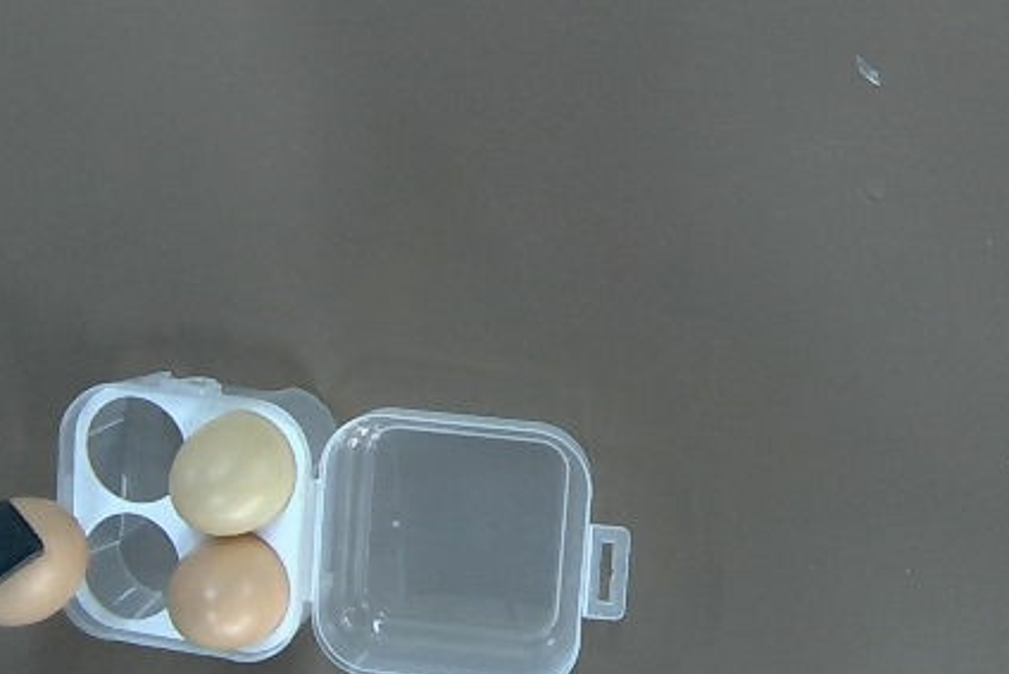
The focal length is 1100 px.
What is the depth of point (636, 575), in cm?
42.6
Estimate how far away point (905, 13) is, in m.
0.387
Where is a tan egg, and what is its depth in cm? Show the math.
Location: (46, 582)
Edge pixels: (13, 625), (60, 505)
Size in the image = sqrt((60 - 13)^2 + (625 - 505)^2) = 129 px
True size: about 4.0 cm
Depth = focal length * true size / size in the image = 1100 * 4.0 / 129 = 34.1 cm
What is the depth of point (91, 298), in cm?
45.5
